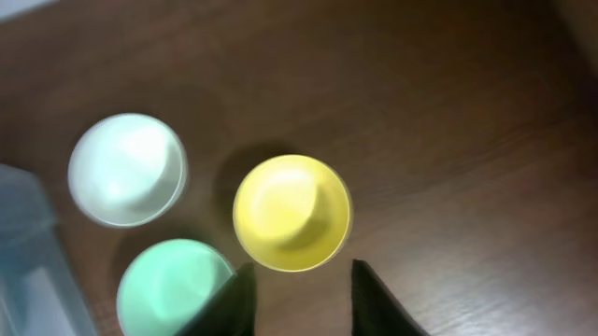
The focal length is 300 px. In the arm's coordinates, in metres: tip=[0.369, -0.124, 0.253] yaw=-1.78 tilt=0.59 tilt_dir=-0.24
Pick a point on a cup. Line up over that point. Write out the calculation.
Cup: at (179, 271)
Spot straight below the gripper: (291, 233)
Error right in the picture ≈ -0.128 m
Error up in the picture ≈ -0.043 m
Picture right, in the arm's axes = (cos(yaw), sin(yaw)) = (cos(-1.78), sin(-1.78)) = (-0.208, -0.978)
Picture up, in the arm's axes = (-sin(yaw), cos(yaw)) = (0.978, -0.208)
Move = error right × picture right + error up × picture up = -0.128 × (-0.208, -0.978) + (-0.043) × (0.978, -0.208) = (-0.015, 0.134) m
New position = tip + move = (0.369, -0.124) + (-0.015, 0.134) = (0.354, 0.010) m
Length of the move = √((-0.015)² + 0.134²) = 0.135 m
Already lined up (within 0.02 m)? 0.135 ≥ 0.02, so no
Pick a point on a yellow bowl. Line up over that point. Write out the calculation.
Yellow bowl: at (291, 208)
Spot straight below the gripper: (291, 233)
Error right in the picture ≈ -0.001 m
Error up in the picture ≈ 0.028 m
Picture right, in the arm's axes = (cos(yaw), sin(yaw)) = (cos(-1.78), sin(-1.78)) = (-0.208, -0.978)
Picture up, in the arm's axes = (-sin(yaw), cos(yaw)) = (0.978, -0.208)
Move = error right × picture right + error up × picture up = -0.001 × (-0.208, -0.978) + 0.028 × (0.978, -0.208) = (0.028, -0.005) m
New position = tip + move = (0.369, -0.124) + (0.028, -0.005) = (0.397, -0.129) m
Length of the move = √(0.028² + (-0.005)²) = 0.028 m
Already lined up (within 0.02 m)? 0.028 ≥ 0.02, so no
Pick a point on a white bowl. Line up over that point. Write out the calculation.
White bowl: at (127, 164)
Spot straight below the gripper: (291, 233)
Error right in the picture ≈ -0.196 m
Error up in the picture ≈ 0.078 m
Picture right, in the arm's axes = (cos(yaw), sin(yaw)) = (cos(-1.78), sin(-1.78)) = (-0.208, -0.978)
Picture up, in the arm's axes = (-sin(yaw), cos(yaw)) = (0.978, -0.208)
Move = error right × picture right + error up × picture up = -0.196 × (-0.208, -0.978) + 0.078 × (0.978, -0.208) = (0.117, 0.175) m
New position = tip + move = (0.369, -0.124) + (0.117, 0.175) = (0.486, 0.051) m
Length of the move = √(0.117² + 0.175²) = 0.211 m
Already lined up (within 0.02 m)? 0.211 ≥ 0.02, so no
